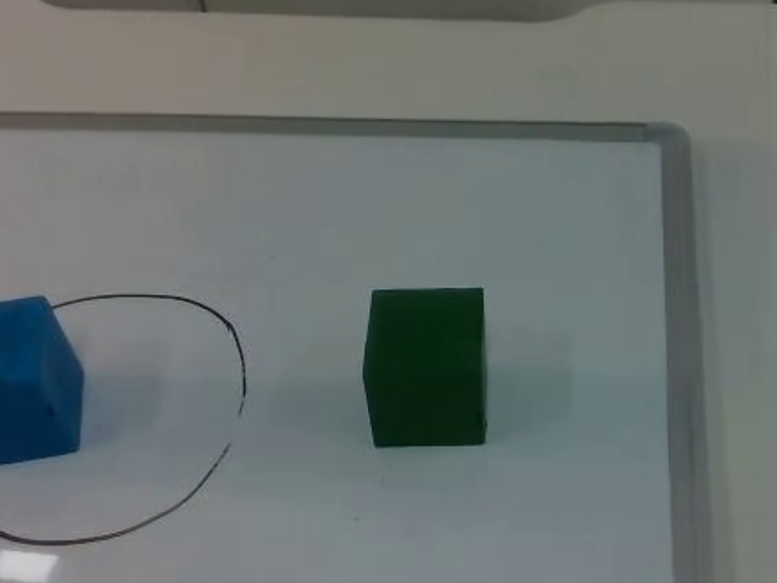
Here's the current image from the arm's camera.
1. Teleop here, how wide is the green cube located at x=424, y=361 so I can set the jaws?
0.049 metres.
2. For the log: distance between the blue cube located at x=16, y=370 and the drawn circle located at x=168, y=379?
0.075 metres.
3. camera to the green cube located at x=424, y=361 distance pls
0.436 metres.
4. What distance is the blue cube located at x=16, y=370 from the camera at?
0.440 metres.
